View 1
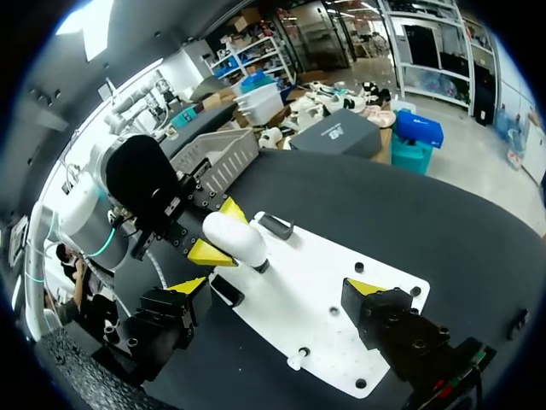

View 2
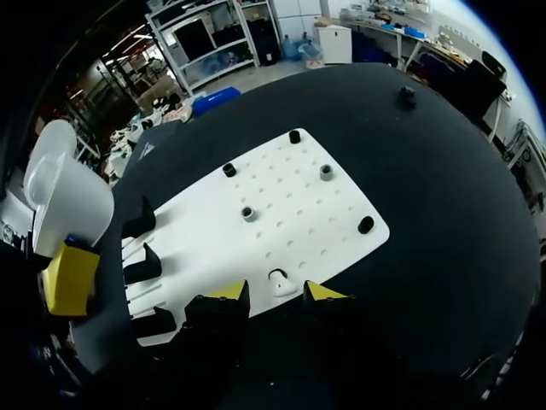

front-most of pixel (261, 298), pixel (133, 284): pixel (261, 298)
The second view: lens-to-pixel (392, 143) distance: 17.4 centimeters
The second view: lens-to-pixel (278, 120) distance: 22.7 centimeters
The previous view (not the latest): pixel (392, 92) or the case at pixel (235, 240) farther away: pixel (392, 92)
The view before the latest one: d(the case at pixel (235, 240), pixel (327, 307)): 14.4 centimeters
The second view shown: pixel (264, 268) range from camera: 14.1 centimeters
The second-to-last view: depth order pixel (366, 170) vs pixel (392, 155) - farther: pixel (392, 155)
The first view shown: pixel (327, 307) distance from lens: 18.8 centimeters
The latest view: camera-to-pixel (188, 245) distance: 16.5 centimeters
